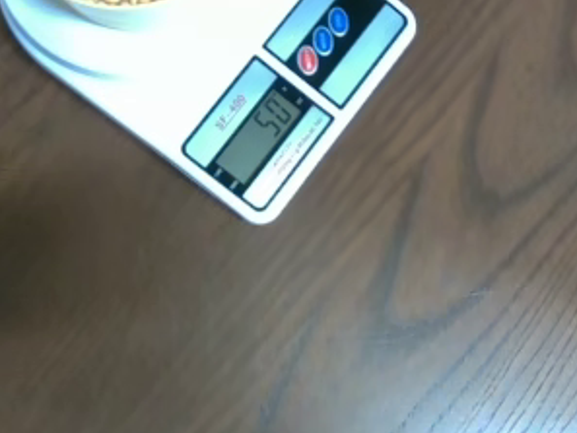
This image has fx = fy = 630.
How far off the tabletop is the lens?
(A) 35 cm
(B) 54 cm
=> (A)
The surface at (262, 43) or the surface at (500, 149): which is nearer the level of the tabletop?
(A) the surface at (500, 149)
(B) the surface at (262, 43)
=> (A)
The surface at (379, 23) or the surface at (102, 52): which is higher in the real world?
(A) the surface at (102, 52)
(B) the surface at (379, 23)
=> (A)
